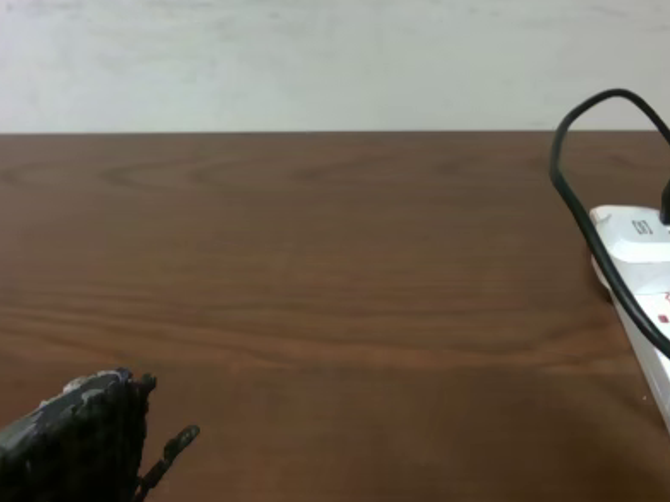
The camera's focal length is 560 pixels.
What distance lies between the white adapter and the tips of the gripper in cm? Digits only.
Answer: 28.1
